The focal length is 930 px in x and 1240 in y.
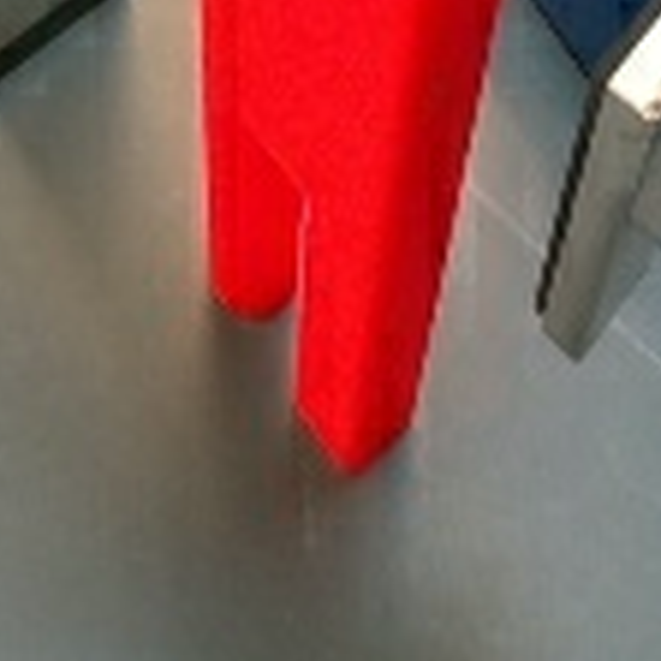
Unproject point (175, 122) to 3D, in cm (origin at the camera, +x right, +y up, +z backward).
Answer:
(-3.8, 3.8, -22.3)

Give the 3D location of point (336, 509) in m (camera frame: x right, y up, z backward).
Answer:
(0.001, -0.026, -0.184)

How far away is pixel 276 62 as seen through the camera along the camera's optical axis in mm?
140

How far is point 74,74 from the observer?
22.7 cm

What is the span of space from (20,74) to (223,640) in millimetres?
119

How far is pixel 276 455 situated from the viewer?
7.40 inches

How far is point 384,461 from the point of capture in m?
0.189

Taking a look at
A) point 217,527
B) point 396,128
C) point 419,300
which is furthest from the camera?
point 217,527

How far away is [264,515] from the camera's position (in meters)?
0.182

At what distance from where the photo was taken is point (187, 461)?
18.6 cm

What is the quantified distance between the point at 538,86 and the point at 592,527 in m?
0.091

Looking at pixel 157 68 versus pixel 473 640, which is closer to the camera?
pixel 473 640

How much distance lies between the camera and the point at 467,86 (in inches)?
4.97

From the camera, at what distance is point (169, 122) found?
22.3 cm

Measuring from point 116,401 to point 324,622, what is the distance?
54 millimetres

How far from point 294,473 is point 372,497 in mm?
16

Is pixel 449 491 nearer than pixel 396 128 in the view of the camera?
No

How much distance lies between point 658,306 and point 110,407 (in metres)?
0.121

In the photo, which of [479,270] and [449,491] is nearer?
[449,491]

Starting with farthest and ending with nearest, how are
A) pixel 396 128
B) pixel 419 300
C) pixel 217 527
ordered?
pixel 217 527
pixel 419 300
pixel 396 128

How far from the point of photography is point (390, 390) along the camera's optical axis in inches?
6.80

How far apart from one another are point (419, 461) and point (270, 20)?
8.1cm

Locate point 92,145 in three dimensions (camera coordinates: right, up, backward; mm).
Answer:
(-57, 33, -218)
